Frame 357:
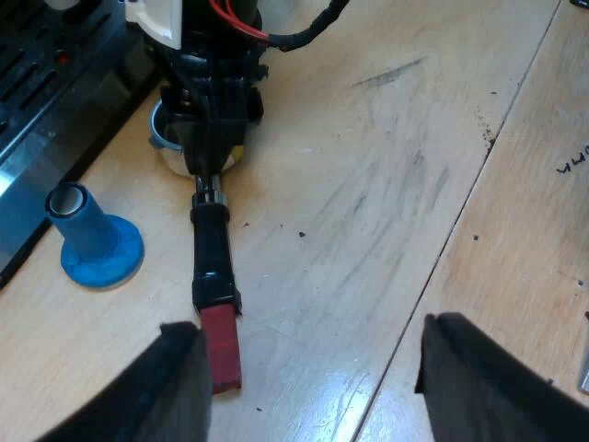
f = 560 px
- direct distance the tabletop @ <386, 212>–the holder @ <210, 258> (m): 0.125
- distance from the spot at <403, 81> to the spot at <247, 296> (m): 0.213
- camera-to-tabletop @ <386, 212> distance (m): 0.382
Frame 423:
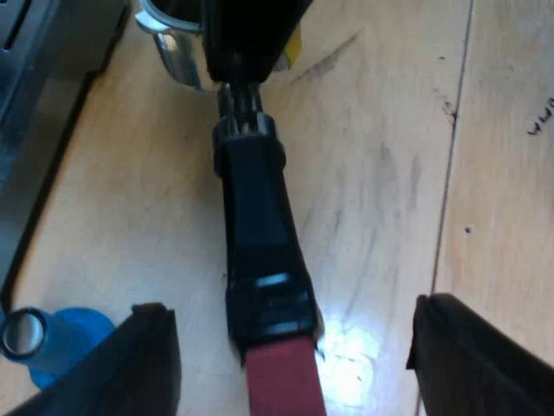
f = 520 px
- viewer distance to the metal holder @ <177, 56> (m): 0.200
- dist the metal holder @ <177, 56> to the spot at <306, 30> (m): 0.208
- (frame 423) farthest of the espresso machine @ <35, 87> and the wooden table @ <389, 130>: wooden table
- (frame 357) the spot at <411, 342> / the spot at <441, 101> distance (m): 0.193
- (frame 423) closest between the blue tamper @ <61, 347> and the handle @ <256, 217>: handle
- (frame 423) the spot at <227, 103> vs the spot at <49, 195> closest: spot at <227, 103>
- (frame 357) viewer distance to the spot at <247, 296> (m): 0.353
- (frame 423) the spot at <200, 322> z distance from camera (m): 0.309
